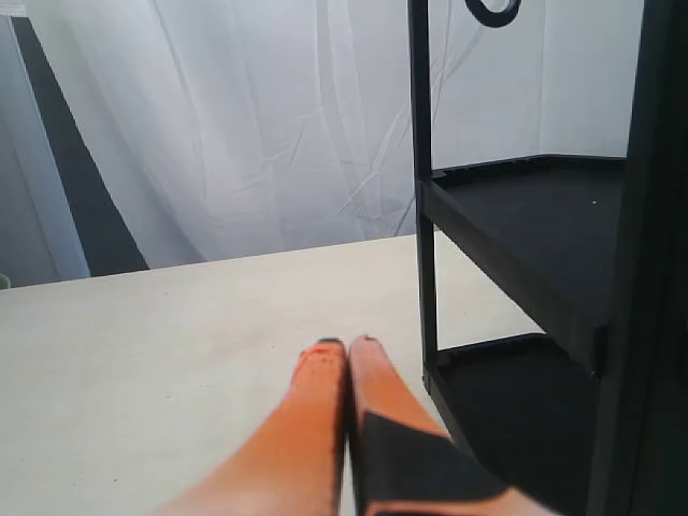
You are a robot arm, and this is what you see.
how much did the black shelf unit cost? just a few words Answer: can't tell from a photo
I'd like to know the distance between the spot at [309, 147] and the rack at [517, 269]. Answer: It comes to 58.8 centimetres.
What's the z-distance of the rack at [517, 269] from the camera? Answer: Around 23.3 centimetres.
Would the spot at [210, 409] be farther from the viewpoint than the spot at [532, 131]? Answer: No.
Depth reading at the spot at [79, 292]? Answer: It's 67.3 centimetres away.
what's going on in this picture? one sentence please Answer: an orange and black two-fingered gripper points out over a pale tabletop, with a black tiered rack on the right and a white sheet hanging behind.
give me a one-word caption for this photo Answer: rack
